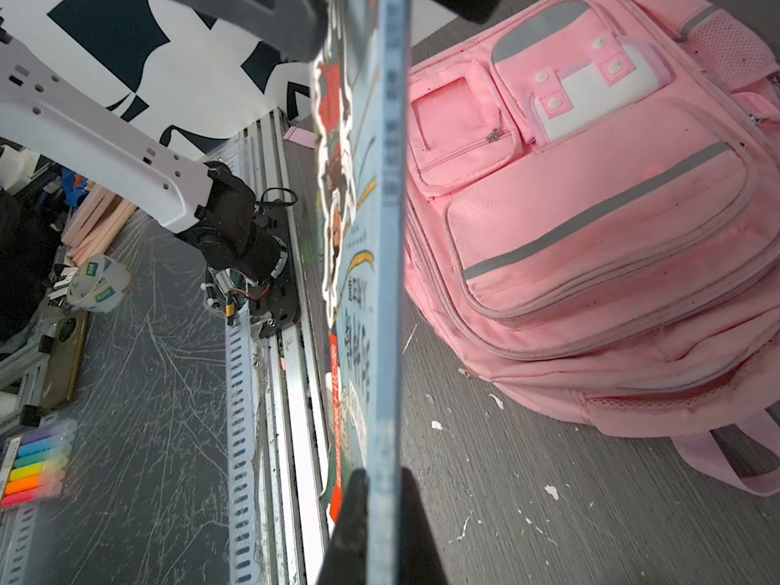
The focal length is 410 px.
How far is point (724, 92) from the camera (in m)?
0.350
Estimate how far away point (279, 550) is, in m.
0.392
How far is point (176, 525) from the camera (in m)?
0.452
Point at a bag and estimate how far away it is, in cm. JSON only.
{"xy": [630, 253], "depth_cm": 28.6}
